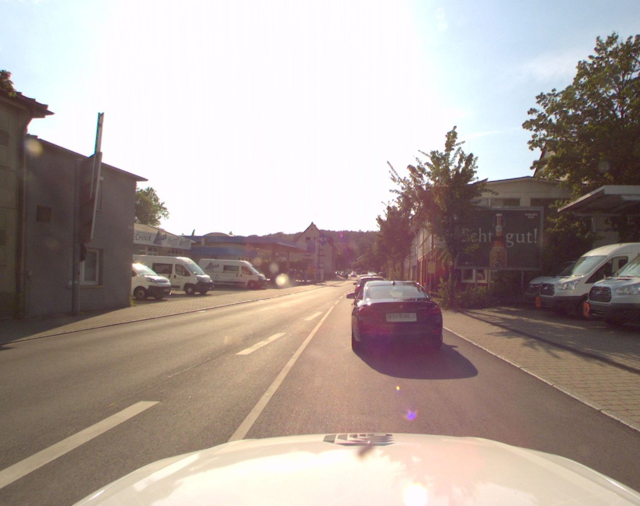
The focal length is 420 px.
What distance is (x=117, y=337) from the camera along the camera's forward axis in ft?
35.2

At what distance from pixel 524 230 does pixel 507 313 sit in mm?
5265

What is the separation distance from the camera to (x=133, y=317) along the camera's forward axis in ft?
49.5

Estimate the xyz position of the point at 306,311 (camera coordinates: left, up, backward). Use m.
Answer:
(0.47, -2.44, -17.89)

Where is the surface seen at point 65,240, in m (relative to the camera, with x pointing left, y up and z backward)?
(8.77, 0.38, -15.55)

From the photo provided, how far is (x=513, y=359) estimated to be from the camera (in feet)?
22.5

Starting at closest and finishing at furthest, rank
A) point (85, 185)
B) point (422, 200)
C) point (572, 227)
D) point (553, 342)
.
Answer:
point (553, 342)
point (85, 185)
point (422, 200)
point (572, 227)

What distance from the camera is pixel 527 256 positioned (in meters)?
18.1

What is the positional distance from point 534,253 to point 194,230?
1801 inches

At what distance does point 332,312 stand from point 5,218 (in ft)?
35.6

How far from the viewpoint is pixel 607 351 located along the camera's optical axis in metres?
7.55

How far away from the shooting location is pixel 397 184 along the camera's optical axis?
1834 cm

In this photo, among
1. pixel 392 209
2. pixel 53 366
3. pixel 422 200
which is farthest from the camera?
pixel 392 209

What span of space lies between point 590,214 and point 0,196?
21659 millimetres

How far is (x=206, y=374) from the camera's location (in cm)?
658

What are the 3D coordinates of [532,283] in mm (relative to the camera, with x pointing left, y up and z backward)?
(-8474, -1202, -16077)

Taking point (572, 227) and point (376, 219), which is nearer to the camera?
point (572, 227)

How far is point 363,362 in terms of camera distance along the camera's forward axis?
723cm

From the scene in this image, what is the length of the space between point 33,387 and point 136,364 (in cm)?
161

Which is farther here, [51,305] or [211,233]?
[211,233]

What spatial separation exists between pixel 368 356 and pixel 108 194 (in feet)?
46.3

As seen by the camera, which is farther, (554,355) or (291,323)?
(291,323)

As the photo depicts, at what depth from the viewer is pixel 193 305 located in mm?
20429
